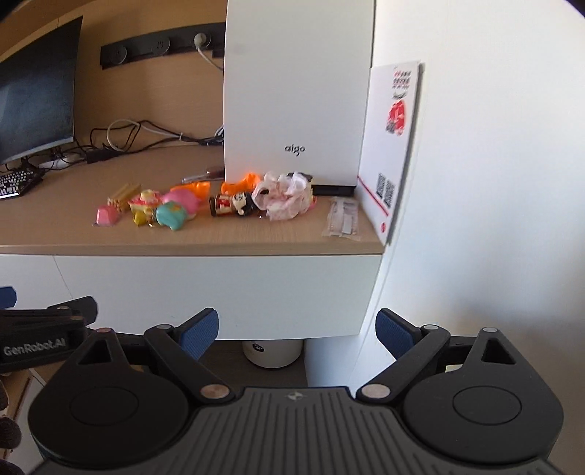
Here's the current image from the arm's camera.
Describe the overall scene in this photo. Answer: A brown desk with a white front panel stands against a tan wall, with a monitor, a keyboard and tangled cables toward the left. A cluster of small colourful items sits on the desktop beside tall white panels. Black gripper parts fill the lower corners of the view.
Depth of the white round bin at (272, 351) minus depth of the surface at (513, 200)? Report lengths in cm. Answer in a sentence. Answer: From the camera, the white round bin at (272, 351) is more distant than the surface at (513, 200) by 80.4 cm.
What is the depth value of the surface at (487, 338)? Report lengths in cm. Answer in a sentence. Answer: The surface at (487, 338) has a depth from the camera of 7.2 cm.
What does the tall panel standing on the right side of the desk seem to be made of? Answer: White-painted metal or laminate board
How much more remote from the camera is the point at (393, 146) than the surface at (432, 247)? Report lengths in cm. Answer in a sentence. Answer: From the camera, the point at (393, 146) is more distant than the surface at (432, 247) by 5.6 cm.
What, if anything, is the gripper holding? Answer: Nothing
Depth reading at the surface at (140, 131)? Report lengths in cm. Answer in a sentence. Answer: The camera is separated from the surface at (140, 131) by 69.9 cm.
